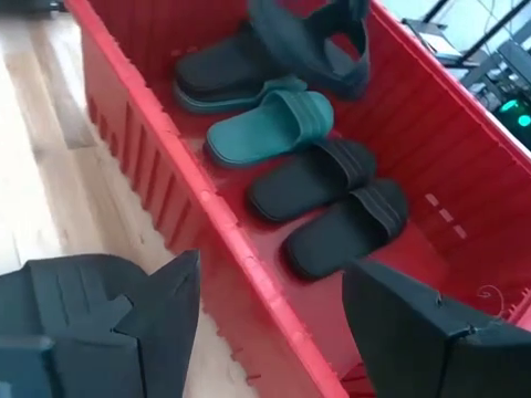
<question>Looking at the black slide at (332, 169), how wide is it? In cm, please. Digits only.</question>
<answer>9.1</answer>
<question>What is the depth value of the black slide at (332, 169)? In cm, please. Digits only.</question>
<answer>55.9</answer>
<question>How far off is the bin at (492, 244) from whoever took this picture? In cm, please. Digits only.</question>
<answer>51.5</answer>
